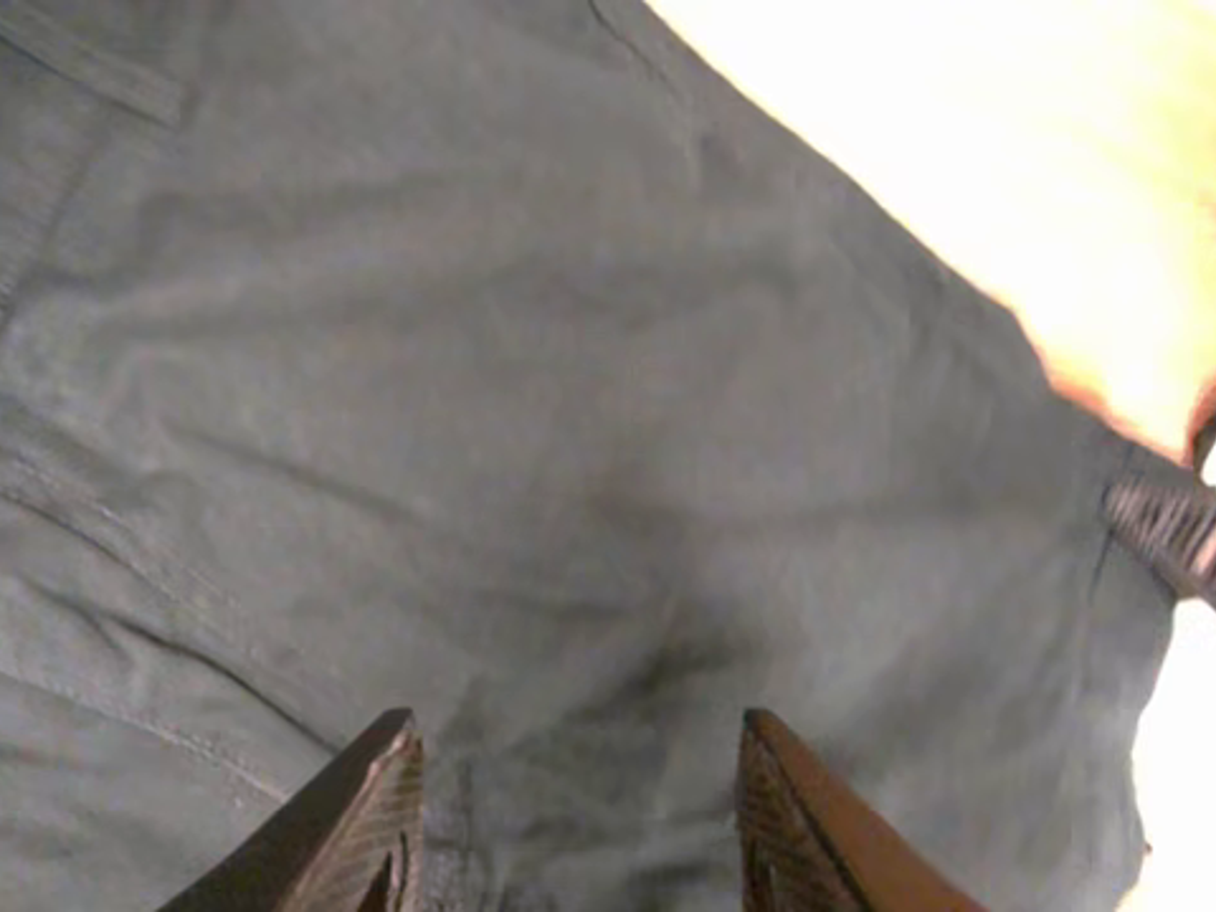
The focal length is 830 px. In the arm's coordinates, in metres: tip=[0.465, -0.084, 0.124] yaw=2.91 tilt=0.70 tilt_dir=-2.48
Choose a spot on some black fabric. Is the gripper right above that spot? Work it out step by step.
Black fabric: at (373, 371)
Going straight down, the gripper lands at: (336, 615)
Offset right in the image ≈ 0.008 m
Offset up in the image ≈ 0.067 m
Image right, in the arm's axes = (cos(yaw), sin(yaw)) = (cos(2.91), sin(2.91)) = (-0.973, 0.230)
Image up, in the arm's axes = (-sin(yaw), cos(yaw)) = (-0.230, -0.973)
Move = offset right × image right + offset up × image up = 0.008 × (-0.973, 0.230) + 0.067 × (-0.230, -0.973) = (-0.023, -0.063) m
Goal = tip + move = (0.465, -0.084) + (-0.023, -0.063) = (0.442, -0.147) m
Length of the move = √((-0.023)² + (-0.063)²) = 0.067 m
Lined up (within 0.02 m)? 0.067 ≥ 0.02, so no
